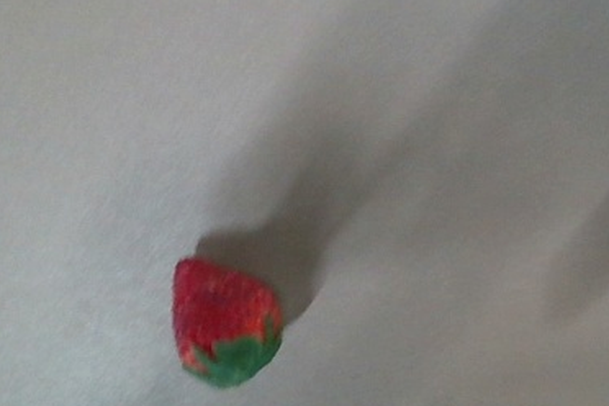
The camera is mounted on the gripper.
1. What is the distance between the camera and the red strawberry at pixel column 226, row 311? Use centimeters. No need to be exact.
Roughly 18 centimeters.
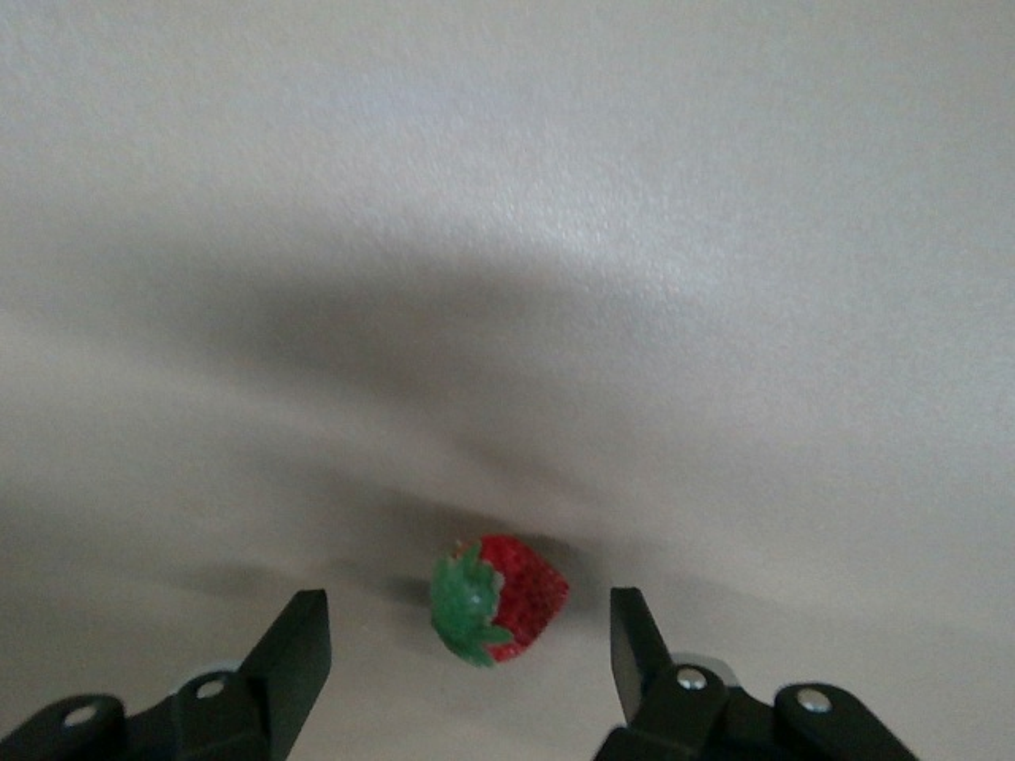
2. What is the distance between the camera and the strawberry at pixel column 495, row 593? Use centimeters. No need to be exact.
Roughly 15 centimeters.
